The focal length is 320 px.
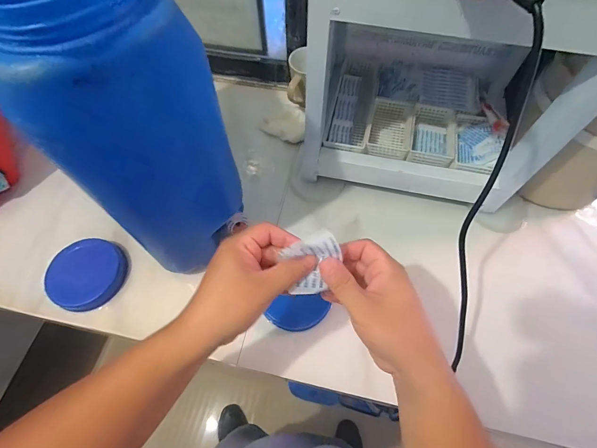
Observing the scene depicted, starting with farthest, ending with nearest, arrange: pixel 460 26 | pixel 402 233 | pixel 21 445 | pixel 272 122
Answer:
pixel 272 122 → pixel 402 233 → pixel 460 26 → pixel 21 445

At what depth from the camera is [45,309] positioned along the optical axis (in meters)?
0.54

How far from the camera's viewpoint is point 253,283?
0.982 ft

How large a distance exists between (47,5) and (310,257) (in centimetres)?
26.7

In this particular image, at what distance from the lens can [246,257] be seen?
11.99 inches

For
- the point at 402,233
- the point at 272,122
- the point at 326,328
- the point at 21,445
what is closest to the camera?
the point at 21,445

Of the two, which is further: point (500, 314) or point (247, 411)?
point (247, 411)

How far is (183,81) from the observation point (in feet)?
0.93

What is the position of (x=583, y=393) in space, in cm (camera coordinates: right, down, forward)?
(41.1, 24.4, 46.2)

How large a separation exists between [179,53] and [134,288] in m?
0.50

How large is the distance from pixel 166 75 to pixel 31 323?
103.0 centimetres

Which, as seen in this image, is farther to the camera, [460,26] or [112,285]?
[112,285]

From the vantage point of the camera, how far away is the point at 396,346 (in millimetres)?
282

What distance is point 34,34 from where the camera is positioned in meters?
0.20

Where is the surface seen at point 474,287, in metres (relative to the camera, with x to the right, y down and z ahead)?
(0.289, 0.105, 0.523)

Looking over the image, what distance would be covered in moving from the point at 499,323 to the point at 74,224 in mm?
757

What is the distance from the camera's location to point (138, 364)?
27.5 centimetres

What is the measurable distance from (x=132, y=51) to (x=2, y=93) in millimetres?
96

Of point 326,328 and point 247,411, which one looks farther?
point 247,411

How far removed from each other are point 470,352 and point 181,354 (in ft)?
1.45

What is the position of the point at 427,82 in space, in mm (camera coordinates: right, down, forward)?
(252, -275, 621)

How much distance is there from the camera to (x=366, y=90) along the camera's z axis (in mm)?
630

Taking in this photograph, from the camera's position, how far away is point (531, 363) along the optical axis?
48.6 cm
